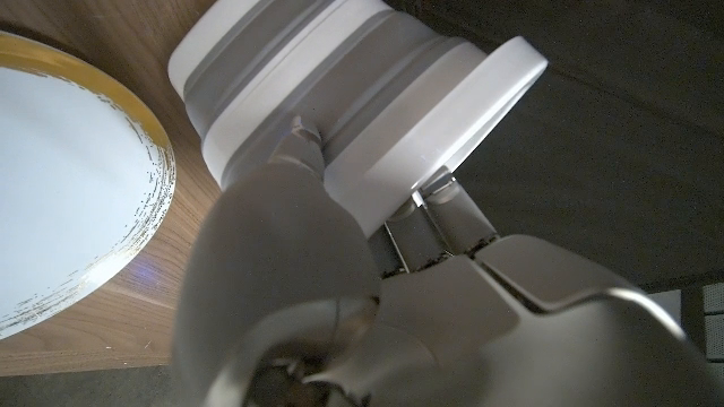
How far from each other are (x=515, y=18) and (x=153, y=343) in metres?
0.805

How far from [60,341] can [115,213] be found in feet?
0.568

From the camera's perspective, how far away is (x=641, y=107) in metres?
0.390

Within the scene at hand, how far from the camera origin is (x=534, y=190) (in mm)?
606

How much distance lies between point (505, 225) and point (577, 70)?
1.438 ft

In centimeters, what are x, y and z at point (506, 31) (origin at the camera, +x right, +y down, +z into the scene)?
(24.8, -27.3, 41.7)

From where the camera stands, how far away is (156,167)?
282 millimetres

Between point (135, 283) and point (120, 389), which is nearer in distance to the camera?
point (135, 283)

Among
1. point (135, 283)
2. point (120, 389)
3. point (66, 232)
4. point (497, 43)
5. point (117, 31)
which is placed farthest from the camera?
point (120, 389)

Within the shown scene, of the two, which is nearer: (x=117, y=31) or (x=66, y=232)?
(x=117, y=31)

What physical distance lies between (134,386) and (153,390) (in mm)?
64

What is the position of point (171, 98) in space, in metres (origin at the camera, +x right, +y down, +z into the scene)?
(-0.198, -0.110, 0.270)

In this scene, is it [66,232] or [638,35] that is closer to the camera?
[66,232]

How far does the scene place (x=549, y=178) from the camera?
56.2 centimetres

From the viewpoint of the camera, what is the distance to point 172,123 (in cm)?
28.3

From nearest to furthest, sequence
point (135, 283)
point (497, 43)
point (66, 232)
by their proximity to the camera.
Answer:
point (66, 232) < point (135, 283) < point (497, 43)

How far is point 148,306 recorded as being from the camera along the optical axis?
15.85 inches

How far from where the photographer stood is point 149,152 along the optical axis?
0.269 m

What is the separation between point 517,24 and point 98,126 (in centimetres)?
55.8

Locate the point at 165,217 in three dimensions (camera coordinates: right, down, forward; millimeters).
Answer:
(-258, 9, 340)

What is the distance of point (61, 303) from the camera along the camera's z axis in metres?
0.269

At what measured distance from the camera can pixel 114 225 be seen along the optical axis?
0.931ft

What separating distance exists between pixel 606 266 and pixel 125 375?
1490 mm
